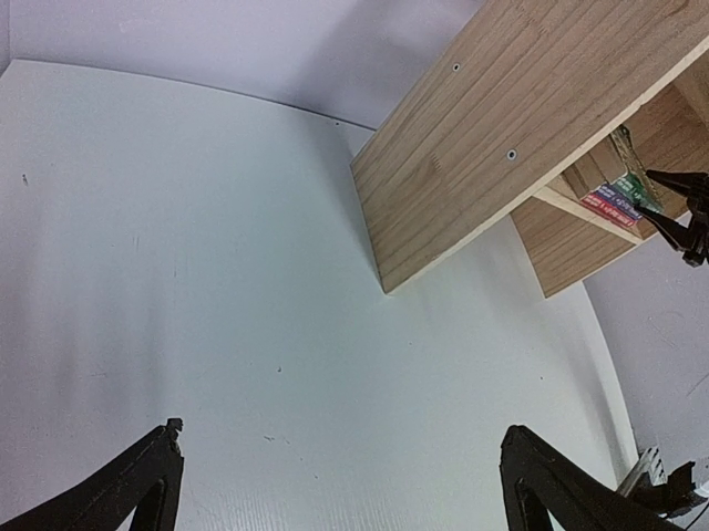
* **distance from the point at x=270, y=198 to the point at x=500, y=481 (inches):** 17.0
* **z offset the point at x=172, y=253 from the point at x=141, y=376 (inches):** 2.5
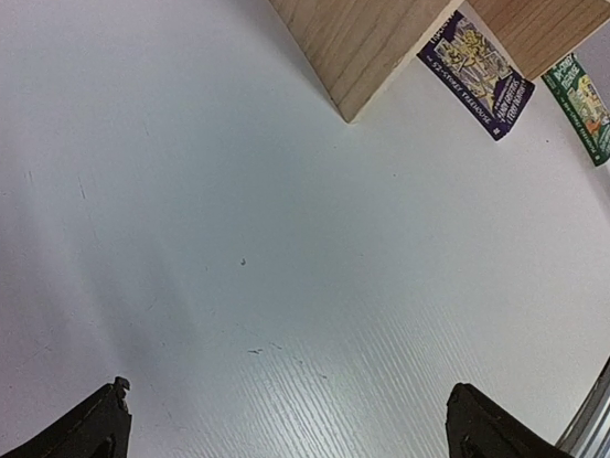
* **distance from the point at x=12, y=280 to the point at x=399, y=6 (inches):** 12.9
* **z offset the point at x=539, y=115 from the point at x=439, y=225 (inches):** 5.7
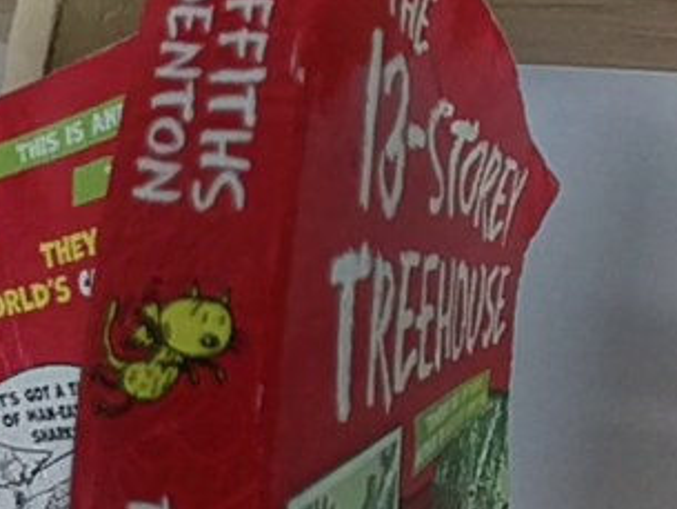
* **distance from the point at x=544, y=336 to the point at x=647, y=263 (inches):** 2.8
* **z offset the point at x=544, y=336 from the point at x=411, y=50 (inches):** 13.6
